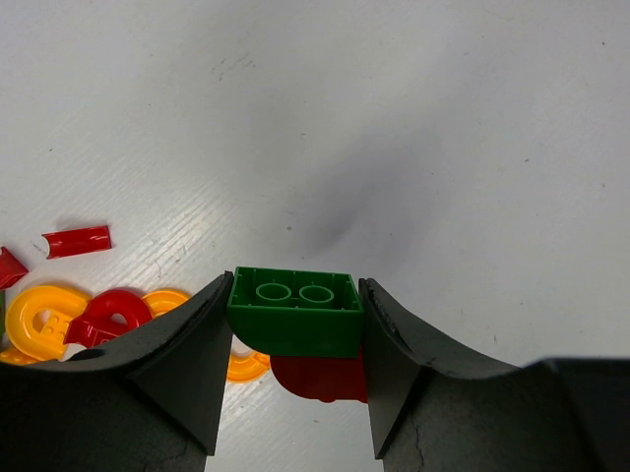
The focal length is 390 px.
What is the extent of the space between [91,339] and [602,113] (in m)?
0.395

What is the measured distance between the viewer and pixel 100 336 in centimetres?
23.9

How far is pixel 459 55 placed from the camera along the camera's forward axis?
0.271 metres

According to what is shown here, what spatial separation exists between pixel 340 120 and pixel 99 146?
0.519ft

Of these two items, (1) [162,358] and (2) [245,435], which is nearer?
(1) [162,358]

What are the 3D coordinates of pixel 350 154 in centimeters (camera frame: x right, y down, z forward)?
(2.6, -5.8, 26.7)

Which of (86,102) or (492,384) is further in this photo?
(86,102)

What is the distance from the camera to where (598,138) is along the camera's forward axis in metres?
0.290

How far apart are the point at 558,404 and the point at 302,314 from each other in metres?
0.099

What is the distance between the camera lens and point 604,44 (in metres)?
0.285

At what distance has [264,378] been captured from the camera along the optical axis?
0.887 feet

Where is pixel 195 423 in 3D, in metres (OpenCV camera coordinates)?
(-0.027, 0.042, 0.087)

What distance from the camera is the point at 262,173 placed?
0.854 ft

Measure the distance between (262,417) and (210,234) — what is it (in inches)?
5.32

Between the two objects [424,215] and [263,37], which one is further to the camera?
[424,215]

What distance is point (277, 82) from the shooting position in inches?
10.11

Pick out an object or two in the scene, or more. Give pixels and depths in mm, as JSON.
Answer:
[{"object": "red curved strip", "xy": [77, 240], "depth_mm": 238}, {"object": "green lego brick", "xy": [295, 313], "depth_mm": 129}]

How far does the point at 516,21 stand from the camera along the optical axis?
27.5 centimetres
